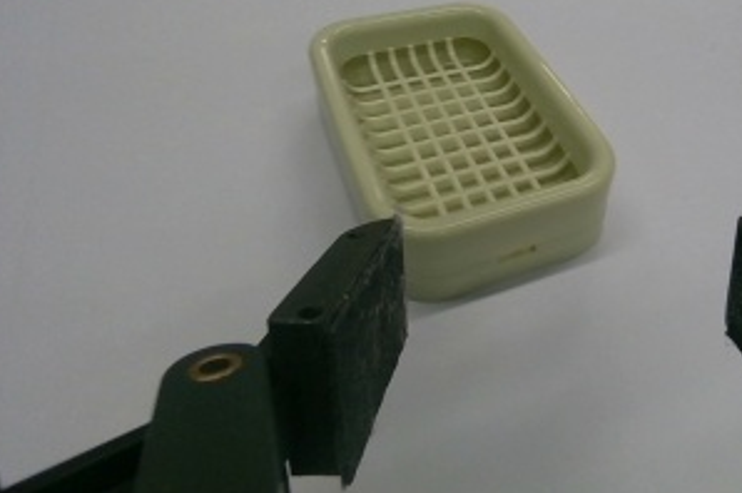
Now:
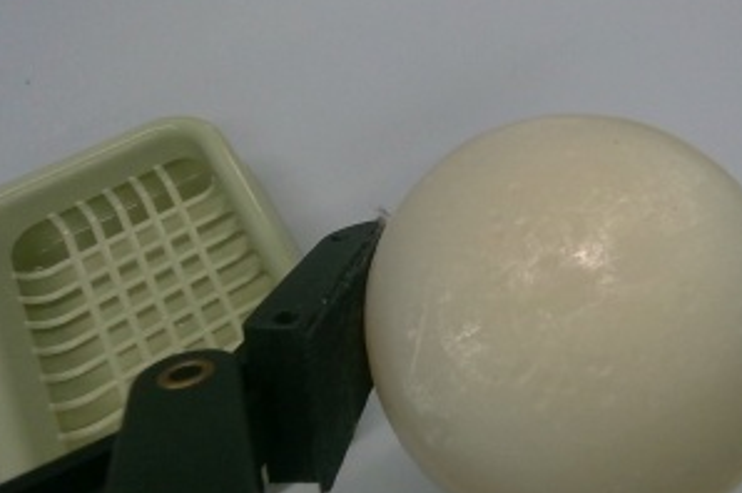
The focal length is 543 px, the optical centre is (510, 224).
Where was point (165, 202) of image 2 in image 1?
[449, 64]
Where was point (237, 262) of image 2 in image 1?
[512, 108]
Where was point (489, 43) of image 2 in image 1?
[691, 26]
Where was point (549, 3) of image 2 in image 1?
[739, 9]
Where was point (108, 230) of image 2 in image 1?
[405, 72]
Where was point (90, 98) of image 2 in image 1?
[373, 7]
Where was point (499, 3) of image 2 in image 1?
[697, 3]
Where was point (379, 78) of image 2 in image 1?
[602, 32]
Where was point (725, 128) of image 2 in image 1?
out of view
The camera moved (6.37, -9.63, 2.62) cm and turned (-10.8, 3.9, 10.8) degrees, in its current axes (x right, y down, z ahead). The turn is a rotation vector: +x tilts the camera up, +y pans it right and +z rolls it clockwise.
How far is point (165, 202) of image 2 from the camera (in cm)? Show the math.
Same point in image 1: (449, 64)
Lens distortion: small
With the camera's turn undone = (449, 64) rotated by (10.8, -3.9, -10.8) degrees = (363, -38)
Disparity in y = -38 - 202 = -240 px
Pixels from centre = -38 - 224 = -262 px
Depth = (focal length · move down - pixels from centre · move ahead) / disparity = (543 · (-9.63) - (-262) · 2.62) / (-240) = (-5229.09 - (-686.44)) / (-240) = -4542.65 / (-240) = 18.9 cm
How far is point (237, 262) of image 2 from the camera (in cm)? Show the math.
Same point in image 1: (512, 108)
Lens distortion: small
With the camera's turn undone = (512, 108) rotated by (10.8, -3.9, -10.8) degrees = (441, 0)
Disparity in y = 0 - 262 = -262 px
Pixels from centre = 0 - 224 = -224 px
Depth = (focal length · move down - pixels from centre · move ahead) / disparity = (543 · (-9.63) - (-224) · 2.62) / (-262) = (-5229.09 - (-586.88)) / (-262) = -4642.21 / (-262) = 17.7 cm
